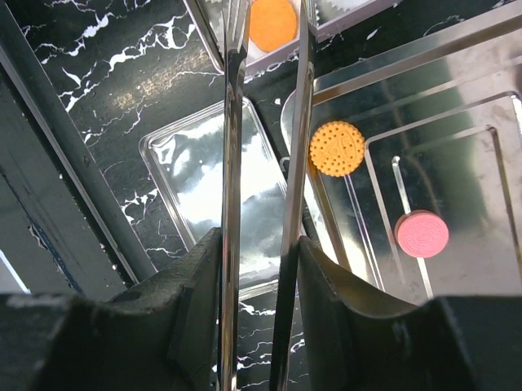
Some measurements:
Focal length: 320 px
Query: If I'm facing the camera, should I look to my left or right of the round orange cookie @ column 272, row 16 to find the pink cookie @ column 421, row 231?
Result: left
Query: If y increases upward from the bottom of the image, is the y of the round orange cookie @ column 272, row 16 minus the y of the scalloped orange cookie @ column 338, row 142 negative or positive?
Result: positive
Query: If a level laser beam moves downward across the image from its top, which of the scalloped orange cookie @ column 338, row 142 or the pink cookie @ column 421, row 231 does it cross first?
Result: the scalloped orange cookie
Query: If the gripper must avoid moving toward the scalloped orange cookie @ column 338, row 142, should it shift right or left in the camera image?
Result: left
Query: Suppose a detector swapped the horizontal pixel positions of the pink cookie @ column 421, row 231 and the scalloped orange cookie @ column 338, row 142, with x growing rightward. Would the x-value it gives the pink cookie @ column 421, row 231 be too small or too large?
Result: too small
